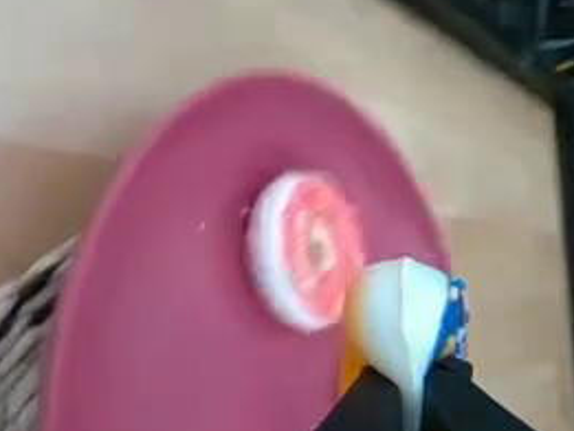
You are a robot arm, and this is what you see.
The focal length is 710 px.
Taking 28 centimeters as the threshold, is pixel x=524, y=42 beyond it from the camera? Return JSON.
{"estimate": true}
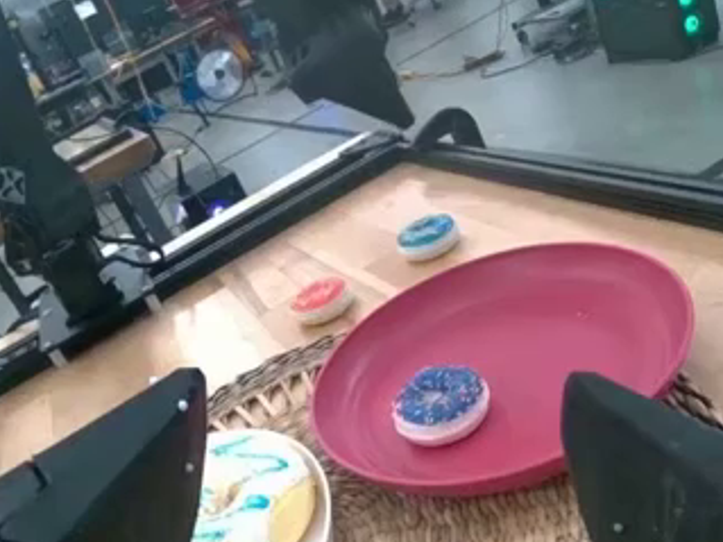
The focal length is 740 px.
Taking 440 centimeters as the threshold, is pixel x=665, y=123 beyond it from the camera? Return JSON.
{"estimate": false}
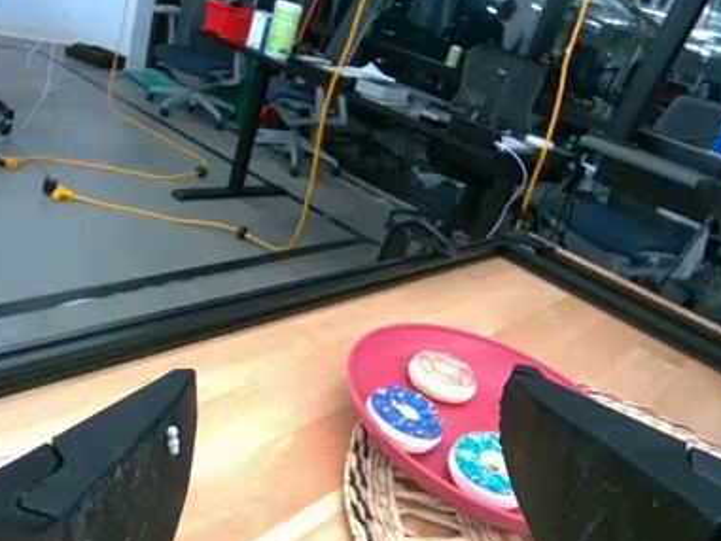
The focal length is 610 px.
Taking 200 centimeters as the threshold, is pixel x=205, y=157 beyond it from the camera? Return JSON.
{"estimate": true}
